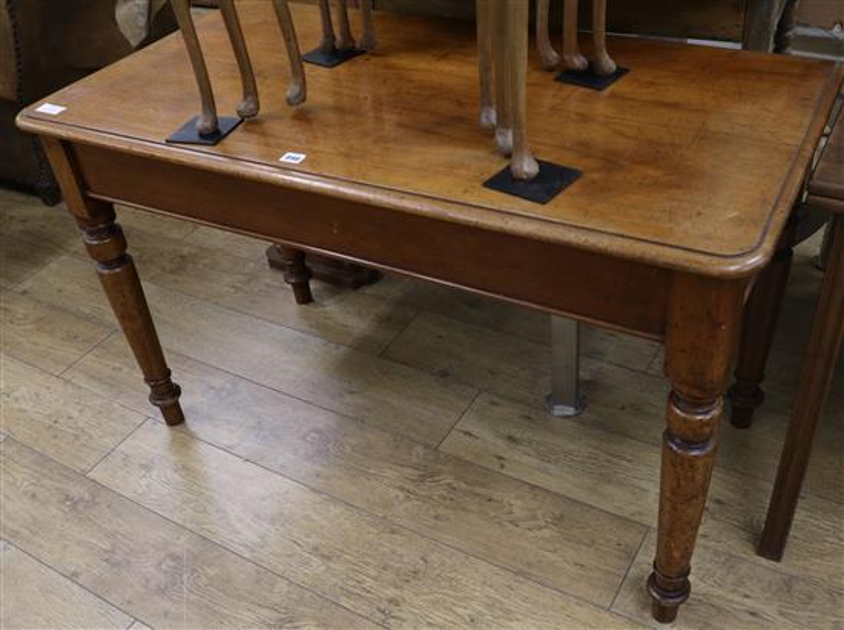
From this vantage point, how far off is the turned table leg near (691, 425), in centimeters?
approximately 200.0 cm
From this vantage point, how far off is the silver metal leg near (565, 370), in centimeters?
approximately 265.9 cm
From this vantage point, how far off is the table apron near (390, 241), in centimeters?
approximately 210.7 cm
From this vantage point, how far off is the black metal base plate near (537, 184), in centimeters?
approximately 199.4 cm
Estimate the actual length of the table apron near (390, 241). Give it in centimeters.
approximately 98.4 cm
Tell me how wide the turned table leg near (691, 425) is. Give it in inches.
approximately 3.0 in
